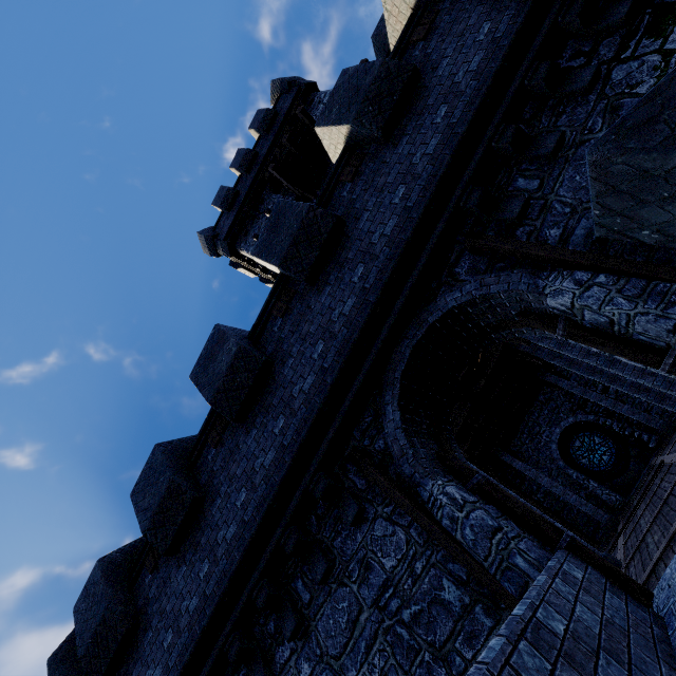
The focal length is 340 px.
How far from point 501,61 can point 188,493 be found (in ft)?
29.9

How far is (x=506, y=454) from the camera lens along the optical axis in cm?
1747

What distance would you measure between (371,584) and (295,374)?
132 inches

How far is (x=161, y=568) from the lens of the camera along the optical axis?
6938 millimetres

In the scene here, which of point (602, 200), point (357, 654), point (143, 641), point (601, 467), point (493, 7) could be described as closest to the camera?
point (602, 200)

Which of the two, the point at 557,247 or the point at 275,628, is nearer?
the point at 557,247

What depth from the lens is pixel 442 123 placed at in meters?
5.62

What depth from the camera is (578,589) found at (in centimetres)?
313

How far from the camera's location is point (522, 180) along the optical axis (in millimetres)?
4984

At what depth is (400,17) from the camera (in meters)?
7.23

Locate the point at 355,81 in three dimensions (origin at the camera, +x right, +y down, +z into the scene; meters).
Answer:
(0.34, -5.01, 6.61)

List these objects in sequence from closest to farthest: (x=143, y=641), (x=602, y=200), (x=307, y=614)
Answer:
(x=602, y=200) < (x=307, y=614) < (x=143, y=641)

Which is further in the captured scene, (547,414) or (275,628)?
(547,414)

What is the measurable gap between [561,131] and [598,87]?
0.84 meters

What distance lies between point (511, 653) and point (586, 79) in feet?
21.1

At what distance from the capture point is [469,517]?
4023mm

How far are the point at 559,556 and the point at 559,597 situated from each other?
119 centimetres

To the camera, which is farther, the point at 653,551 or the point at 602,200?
the point at 653,551

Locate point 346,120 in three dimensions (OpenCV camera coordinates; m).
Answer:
(0.17, -4.12, 6.42)

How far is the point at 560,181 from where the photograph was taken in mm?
4641

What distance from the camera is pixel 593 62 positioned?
15.8ft

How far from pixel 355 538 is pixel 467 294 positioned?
396cm

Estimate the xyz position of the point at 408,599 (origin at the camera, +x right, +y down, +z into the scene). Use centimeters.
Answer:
(90, 336, 434)
